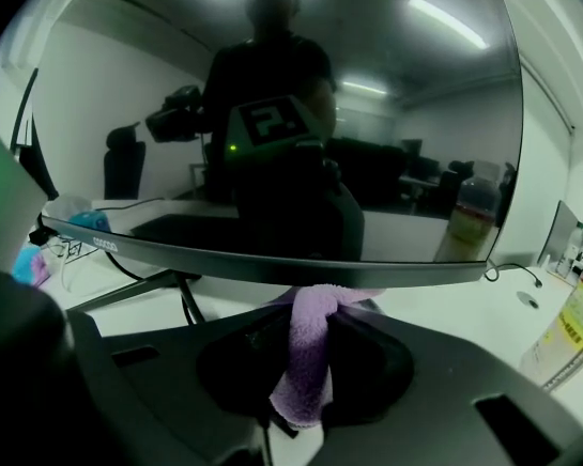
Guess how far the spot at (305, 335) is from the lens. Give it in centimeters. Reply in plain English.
From the viewpoint of this photo, the spot at (305, 335) is 8.7 cm away.

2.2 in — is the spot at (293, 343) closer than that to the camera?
nope

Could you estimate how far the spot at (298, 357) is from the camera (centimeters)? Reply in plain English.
The spot at (298, 357) appears at a camera distance of 8.5 cm.

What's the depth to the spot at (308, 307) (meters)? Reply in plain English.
The depth of the spot at (308, 307) is 0.096 m.

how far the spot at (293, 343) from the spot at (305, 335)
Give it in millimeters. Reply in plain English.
The segment joining the spot at (293, 343) and the spot at (305, 335) has a length of 9 mm.

